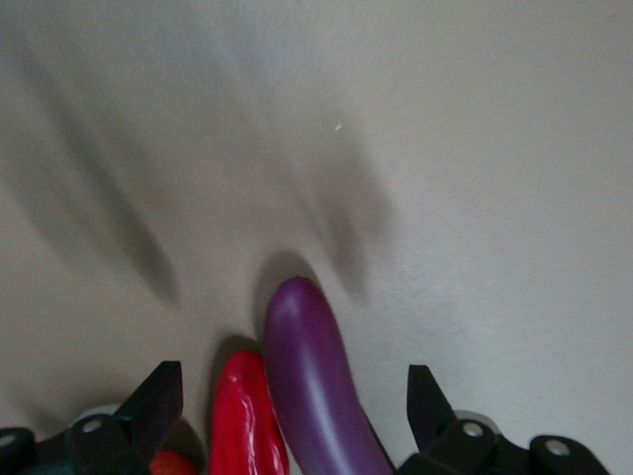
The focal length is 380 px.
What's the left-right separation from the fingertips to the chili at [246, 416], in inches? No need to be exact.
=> Left by 1 inch
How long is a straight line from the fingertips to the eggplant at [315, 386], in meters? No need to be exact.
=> 0.01 meters
